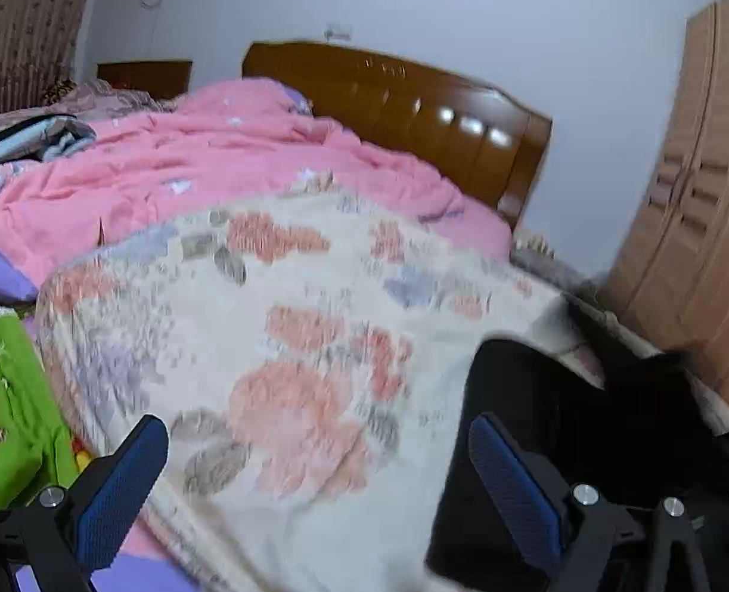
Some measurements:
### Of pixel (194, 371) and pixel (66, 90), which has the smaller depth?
Pixel (194, 371).

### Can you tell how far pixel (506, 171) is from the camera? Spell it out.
One hundred sixty-one centimetres.

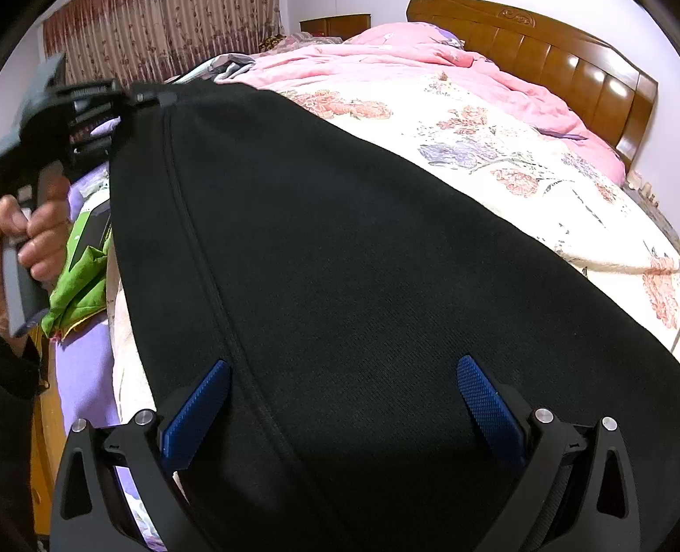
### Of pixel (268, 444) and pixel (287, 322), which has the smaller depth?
Pixel (268, 444).

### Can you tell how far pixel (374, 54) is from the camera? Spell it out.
Eighty-six centimetres.

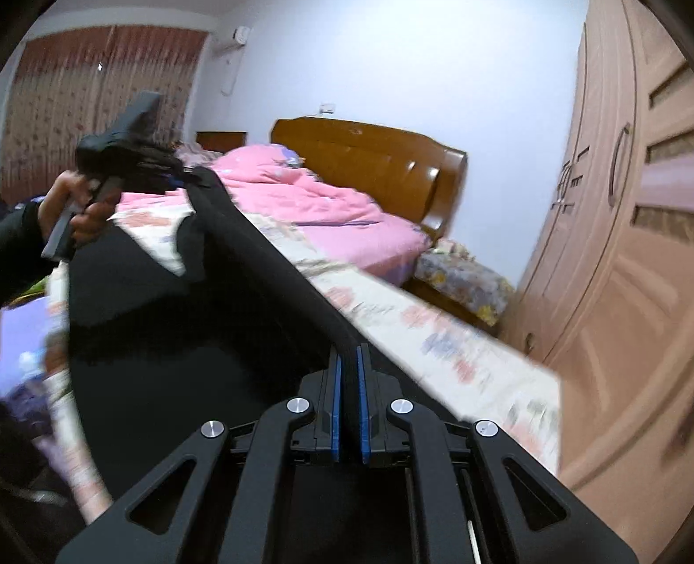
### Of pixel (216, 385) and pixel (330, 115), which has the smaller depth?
Pixel (216, 385).

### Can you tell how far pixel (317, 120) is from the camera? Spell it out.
Two hundred six centimetres.

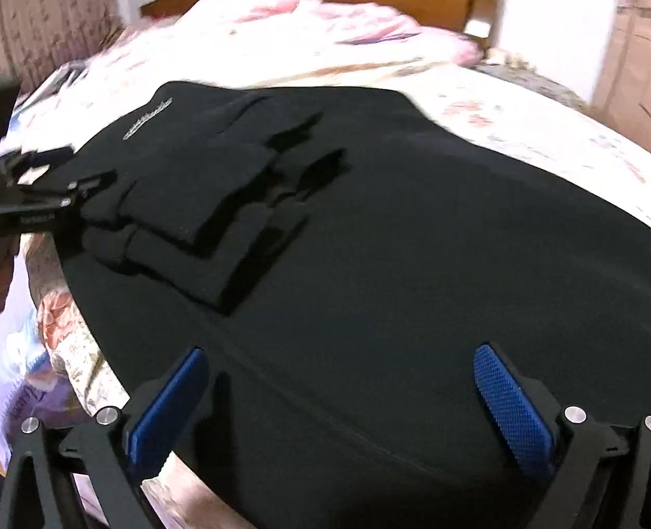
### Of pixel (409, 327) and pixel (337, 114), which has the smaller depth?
Pixel (409, 327).

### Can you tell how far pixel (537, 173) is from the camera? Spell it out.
Seventeen centimetres.

